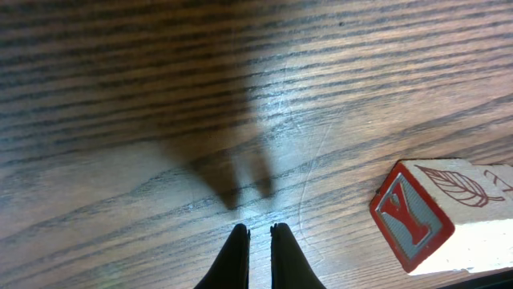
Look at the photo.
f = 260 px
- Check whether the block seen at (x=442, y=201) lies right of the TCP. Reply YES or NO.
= YES
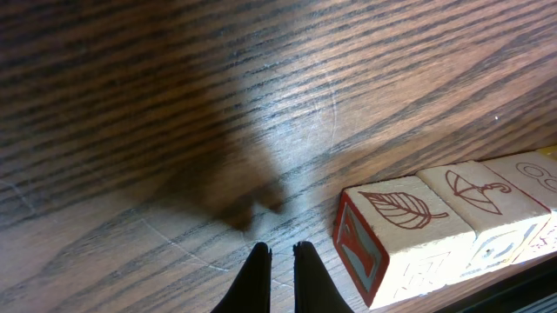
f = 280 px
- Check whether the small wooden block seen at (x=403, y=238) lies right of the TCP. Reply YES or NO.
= YES
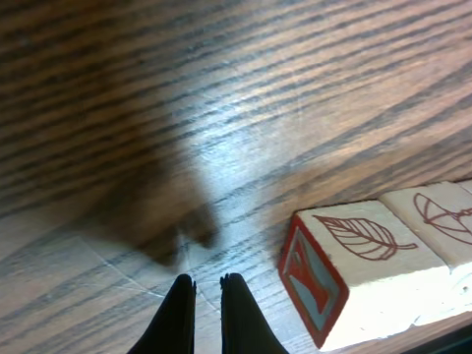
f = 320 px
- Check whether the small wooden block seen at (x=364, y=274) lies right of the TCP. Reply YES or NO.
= YES
